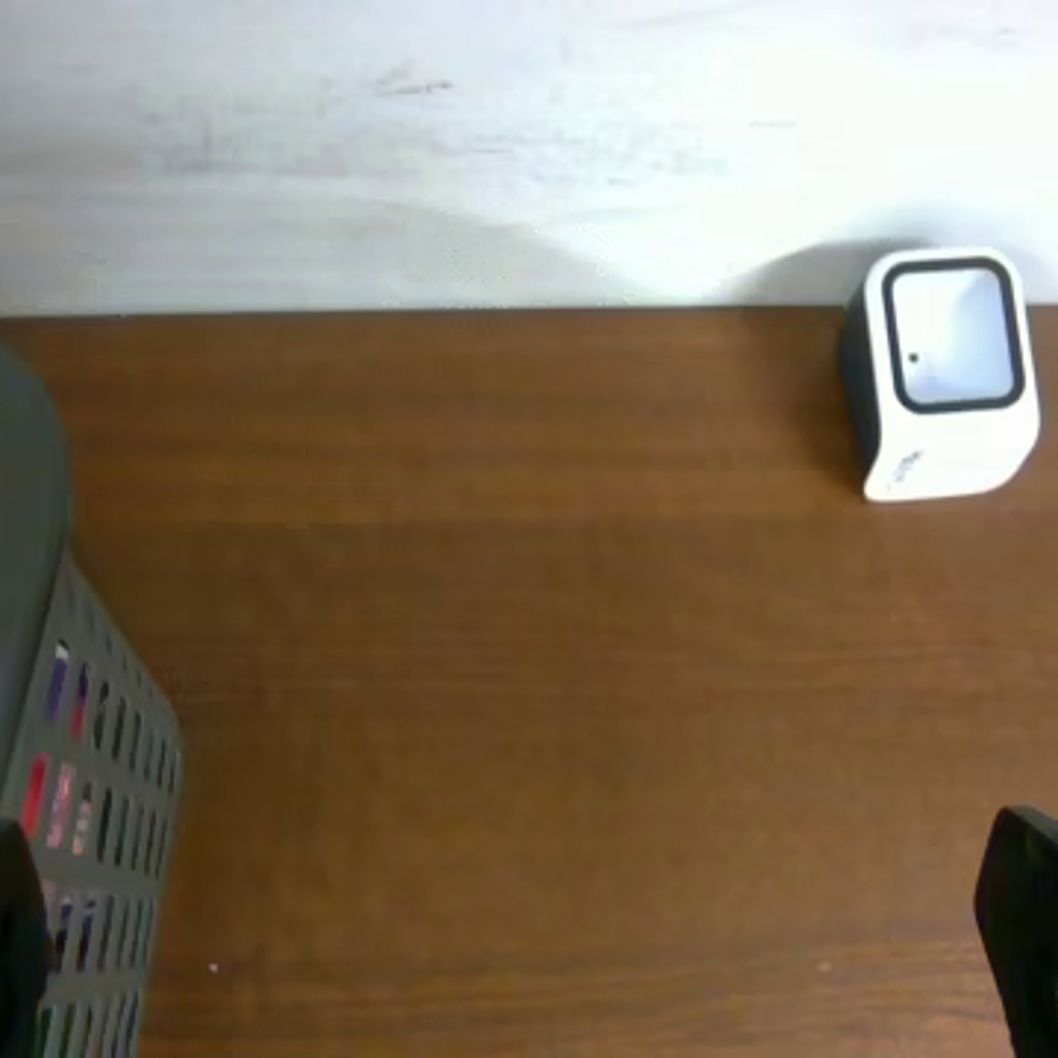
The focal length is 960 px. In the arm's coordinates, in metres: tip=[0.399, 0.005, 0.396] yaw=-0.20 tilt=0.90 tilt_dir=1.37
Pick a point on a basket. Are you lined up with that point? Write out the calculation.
Basket: at (13, 530)
Spot straight below the gripper: (507, 959)
Error right in the picture ≈ -0.128 m
Error up in the picture ≈ 0.092 m
Picture right, in the arm's axes = (cos(yaw), sin(yaw)) = (cos(-0.20), sin(-0.20)) = (0.980, -0.199)
Picture up, in the arm's axes = (-sin(yaw), cos(yaw)) = (0.199, 0.980)
Move = error right * picture right + error up * picture up = -0.128 * (0.980, -0.199) + 0.092 * (0.199, 0.980) = (-0.107, 0.116) m
Target = tip + move = (0.399, 0.005) + (-0.107, 0.116) = (0.292, 0.121) m
Distance to move = sqrt((-0.107)^2 + 0.116^2) = 0.158 m
Lined up (within 0.02 m)? 0.158 >= 0.02, so no
